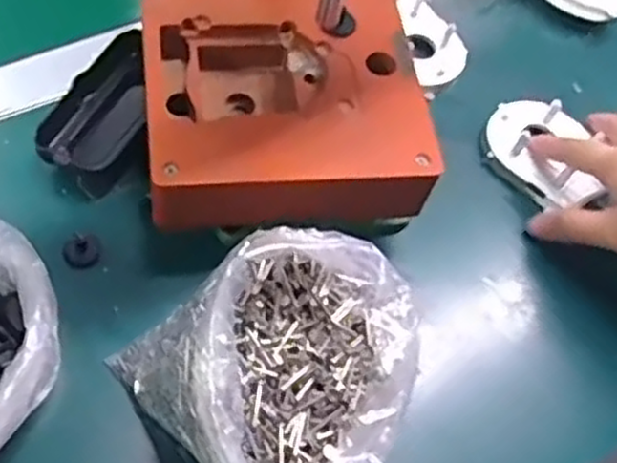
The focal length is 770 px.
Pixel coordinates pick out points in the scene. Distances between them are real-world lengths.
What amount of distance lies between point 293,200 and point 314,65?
77 mm

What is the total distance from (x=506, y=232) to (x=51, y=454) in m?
0.29

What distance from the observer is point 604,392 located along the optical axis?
0.44 m

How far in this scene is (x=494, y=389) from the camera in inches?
16.82

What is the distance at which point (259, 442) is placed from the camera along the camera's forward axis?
1.032ft

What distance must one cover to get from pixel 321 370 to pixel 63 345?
153mm

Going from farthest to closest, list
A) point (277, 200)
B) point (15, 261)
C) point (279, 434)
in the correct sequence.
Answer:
point (277, 200) > point (15, 261) > point (279, 434)

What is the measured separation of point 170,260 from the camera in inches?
17.38

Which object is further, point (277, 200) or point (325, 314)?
point (277, 200)

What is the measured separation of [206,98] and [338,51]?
0.08m

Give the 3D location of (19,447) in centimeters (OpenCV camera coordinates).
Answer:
(-14.4, 10.8, 36.6)

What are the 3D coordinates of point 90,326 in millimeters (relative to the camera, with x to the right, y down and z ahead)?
(-119, 52, 407)

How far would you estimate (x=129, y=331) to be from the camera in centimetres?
41.3

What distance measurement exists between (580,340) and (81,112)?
1.047ft

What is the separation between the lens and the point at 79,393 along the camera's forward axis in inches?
15.14

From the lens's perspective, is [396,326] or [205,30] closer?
[396,326]

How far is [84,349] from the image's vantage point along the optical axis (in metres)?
0.40

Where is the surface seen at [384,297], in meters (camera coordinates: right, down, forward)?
(0.032, 0.029, 0.341)

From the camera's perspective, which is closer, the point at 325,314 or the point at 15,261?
the point at 325,314

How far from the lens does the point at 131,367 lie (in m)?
0.39

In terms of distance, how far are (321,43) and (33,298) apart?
0.697 feet

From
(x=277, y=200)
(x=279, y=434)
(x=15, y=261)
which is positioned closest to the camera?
(x=279, y=434)

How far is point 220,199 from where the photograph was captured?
17.02 inches
